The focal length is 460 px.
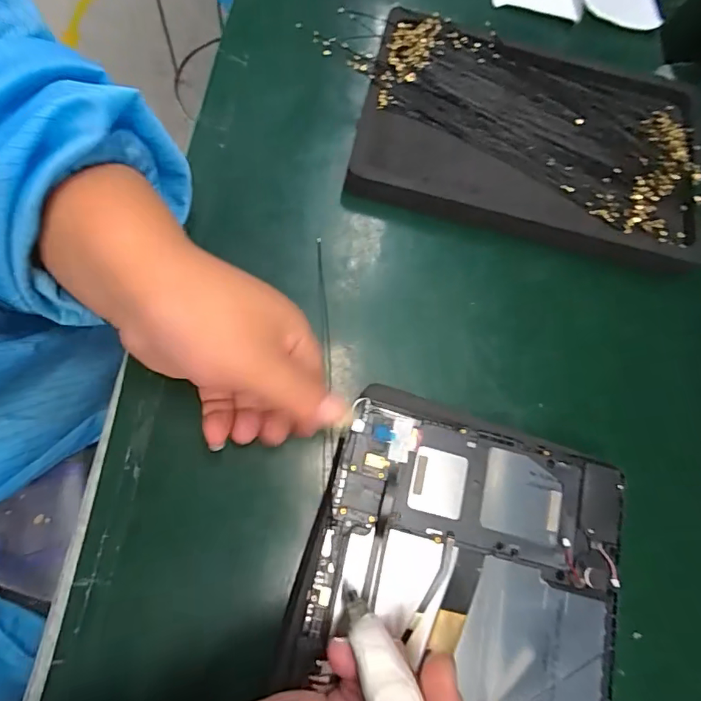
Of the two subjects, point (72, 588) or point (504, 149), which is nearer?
point (72, 588)

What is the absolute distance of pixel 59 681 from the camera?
0.22 m

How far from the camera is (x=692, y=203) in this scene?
0.32 metres

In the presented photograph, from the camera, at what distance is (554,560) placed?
24.0 cm

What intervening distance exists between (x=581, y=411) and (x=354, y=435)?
0.14m

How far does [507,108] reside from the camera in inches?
12.84

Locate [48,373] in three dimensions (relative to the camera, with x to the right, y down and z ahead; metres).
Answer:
(-0.171, 0.013, 0.258)

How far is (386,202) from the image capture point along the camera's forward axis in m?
0.30

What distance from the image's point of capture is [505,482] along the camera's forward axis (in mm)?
248

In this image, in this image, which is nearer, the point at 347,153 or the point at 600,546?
the point at 600,546

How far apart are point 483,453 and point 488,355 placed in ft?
0.23

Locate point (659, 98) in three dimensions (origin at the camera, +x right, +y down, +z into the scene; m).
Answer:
(0.225, -0.184, 0.339)

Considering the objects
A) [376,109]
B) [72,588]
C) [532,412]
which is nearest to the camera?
[72,588]

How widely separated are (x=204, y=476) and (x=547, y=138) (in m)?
0.32

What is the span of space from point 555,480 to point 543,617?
0.07 metres

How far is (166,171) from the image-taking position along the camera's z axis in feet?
0.79

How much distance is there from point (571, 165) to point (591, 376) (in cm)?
14.6

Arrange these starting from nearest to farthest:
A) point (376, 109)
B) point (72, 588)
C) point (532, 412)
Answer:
point (72, 588) → point (532, 412) → point (376, 109)

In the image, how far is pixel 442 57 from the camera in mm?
325

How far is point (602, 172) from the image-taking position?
320 mm

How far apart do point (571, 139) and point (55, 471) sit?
15.23 inches

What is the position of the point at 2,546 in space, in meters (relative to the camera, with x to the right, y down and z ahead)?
(-0.169, 0.095, 0.223)

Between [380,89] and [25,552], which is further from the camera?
[380,89]
